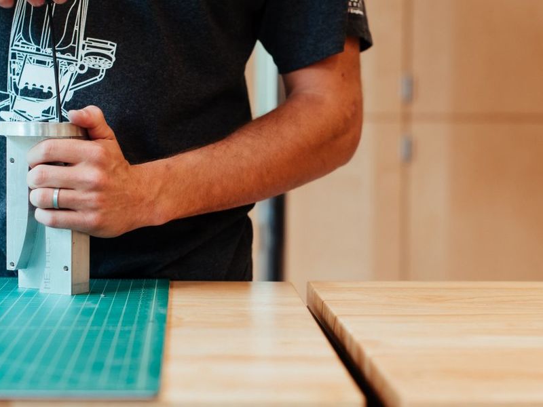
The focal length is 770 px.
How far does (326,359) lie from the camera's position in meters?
0.59

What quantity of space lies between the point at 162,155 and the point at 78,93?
0.14 m

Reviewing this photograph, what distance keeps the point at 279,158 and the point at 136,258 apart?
0.24 m

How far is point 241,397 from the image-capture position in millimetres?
503

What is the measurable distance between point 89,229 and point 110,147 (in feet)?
0.31

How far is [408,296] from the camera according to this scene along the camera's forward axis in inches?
34.2

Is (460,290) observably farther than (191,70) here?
No

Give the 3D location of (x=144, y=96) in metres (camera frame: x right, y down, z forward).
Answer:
(-0.17, -0.14, 1.02)

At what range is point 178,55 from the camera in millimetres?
1062

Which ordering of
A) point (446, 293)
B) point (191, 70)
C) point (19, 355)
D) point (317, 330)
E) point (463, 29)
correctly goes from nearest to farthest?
point (19, 355) → point (317, 330) → point (446, 293) → point (191, 70) → point (463, 29)

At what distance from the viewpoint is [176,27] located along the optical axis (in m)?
1.06

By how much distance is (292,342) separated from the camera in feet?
2.11

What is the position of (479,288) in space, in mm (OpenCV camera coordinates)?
(248, 102, 923)

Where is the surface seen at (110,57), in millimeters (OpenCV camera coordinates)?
(-213, -193, 1003)

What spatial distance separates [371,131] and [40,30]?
160 cm

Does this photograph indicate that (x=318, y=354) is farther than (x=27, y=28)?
No

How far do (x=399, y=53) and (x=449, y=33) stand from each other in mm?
170

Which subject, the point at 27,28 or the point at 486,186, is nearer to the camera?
the point at 27,28

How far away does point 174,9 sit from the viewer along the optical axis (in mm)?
1052

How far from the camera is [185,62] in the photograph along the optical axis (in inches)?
42.1

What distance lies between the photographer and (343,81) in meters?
1.16

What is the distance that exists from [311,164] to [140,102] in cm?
27

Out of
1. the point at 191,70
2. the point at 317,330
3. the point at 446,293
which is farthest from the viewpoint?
the point at 191,70
